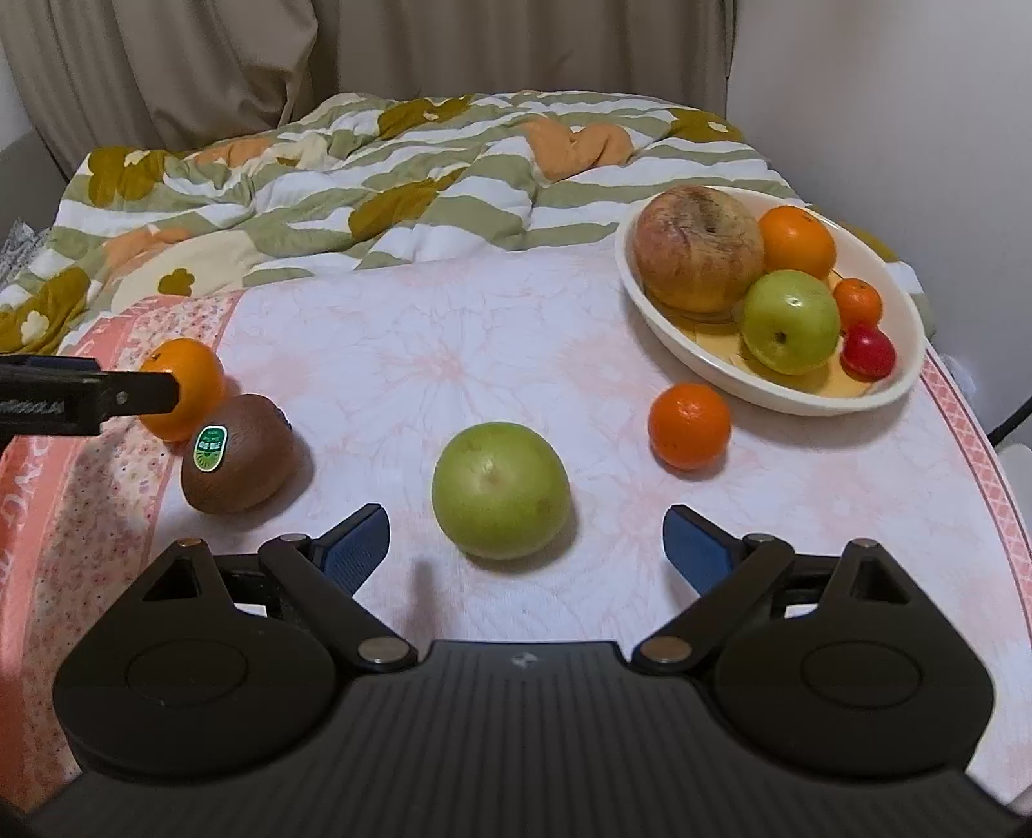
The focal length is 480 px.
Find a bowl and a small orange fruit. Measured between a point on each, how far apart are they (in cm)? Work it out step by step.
Bowl: at (901, 321), depth ≈ 23.0 cm
Small orange fruit: at (689, 417), depth ≈ 19.0 cm
Offset across the image ≈ 17.8 cm
Depth offset = 23.0 − 19.0 = 4.0 cm
Straight-line distance = √(offset across the image² + depth offset²) = √(17.8² + 4.0²) = 18.2 cm
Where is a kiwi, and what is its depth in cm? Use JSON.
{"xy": [242, 455], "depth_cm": 17.8}
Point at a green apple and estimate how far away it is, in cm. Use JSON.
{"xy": [790, 324], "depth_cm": 20.3}
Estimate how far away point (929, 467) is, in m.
0.195
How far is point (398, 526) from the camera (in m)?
0.196
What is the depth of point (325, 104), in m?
1.017
